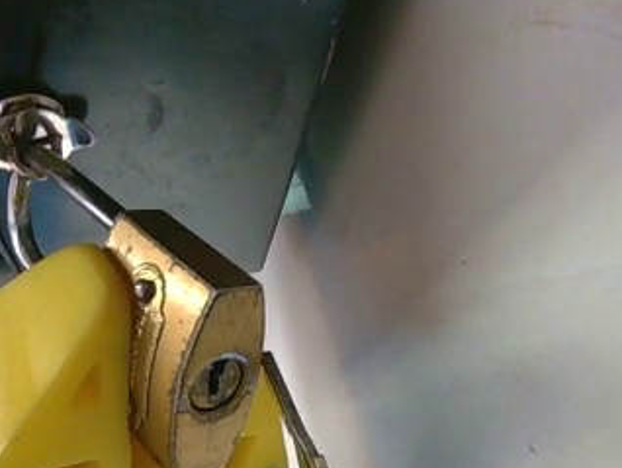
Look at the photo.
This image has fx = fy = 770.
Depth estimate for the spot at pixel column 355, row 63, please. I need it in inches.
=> Approximately 7.0 inches
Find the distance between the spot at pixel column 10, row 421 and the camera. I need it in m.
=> Approximately 0.097 meters
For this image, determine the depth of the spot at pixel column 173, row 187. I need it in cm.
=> Approximately 17.3 centimeters
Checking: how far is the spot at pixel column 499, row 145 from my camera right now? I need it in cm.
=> Approximately 12.6 centimeters
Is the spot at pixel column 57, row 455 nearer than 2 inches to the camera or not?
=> No
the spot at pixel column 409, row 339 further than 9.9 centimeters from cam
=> Yes
